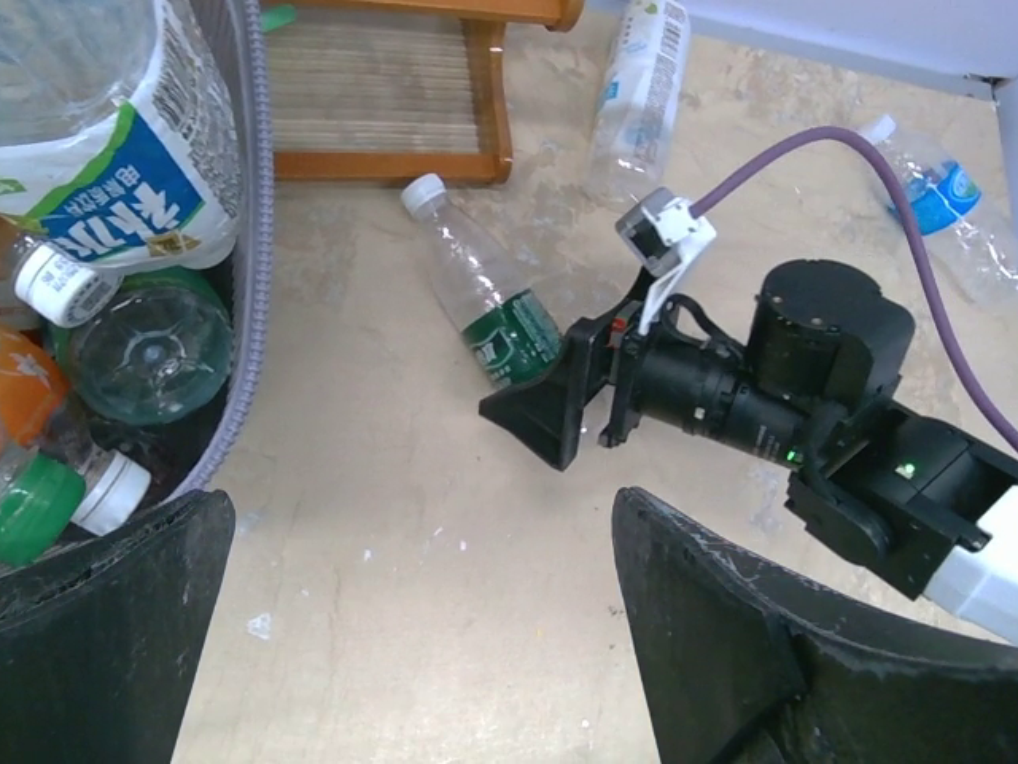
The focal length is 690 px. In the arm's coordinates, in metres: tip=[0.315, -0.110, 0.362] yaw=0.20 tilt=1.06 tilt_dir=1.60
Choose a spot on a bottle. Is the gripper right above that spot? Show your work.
Bottle: pixel (497, 314)
Going straight down, the gripper lands at: (296, 517)
Gap right in the image ~ 0.126 m
Gap up in the image ~ 0.140 m
Image right, in the arm's axes = (cos(yaw), sin(yaw)) = (cos(0.20), sin(0.20)) = (0.980, 0.199)
Image up, in the arm's axes = (-sin(yaw), cos(yaw)) = (-0.199, 0.980)
Move = gap right * image right + gap up * image up = 0.126 * (0.980, 0.199) + 0.140 * (-0.199, 0.980) = (0.096, 0.162) m
New position = tip + move = (0.315, -0.110) + (0.096, 0.162) = (0.411, 0.052) m
Length of the move = sqrt(0.096**2 + 0.162**2) = 0.188 m
Lined up (within 0.02 m)? 0.188 >= 0.02, so no
